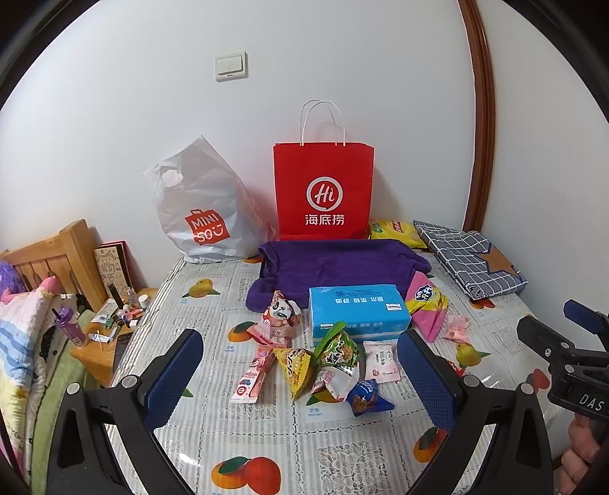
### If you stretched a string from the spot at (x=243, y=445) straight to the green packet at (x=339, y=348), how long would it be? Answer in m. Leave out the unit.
0.176

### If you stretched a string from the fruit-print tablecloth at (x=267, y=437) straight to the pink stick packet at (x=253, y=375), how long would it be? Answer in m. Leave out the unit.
0.086

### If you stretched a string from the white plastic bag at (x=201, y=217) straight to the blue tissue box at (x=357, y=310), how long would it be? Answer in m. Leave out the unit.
0.391

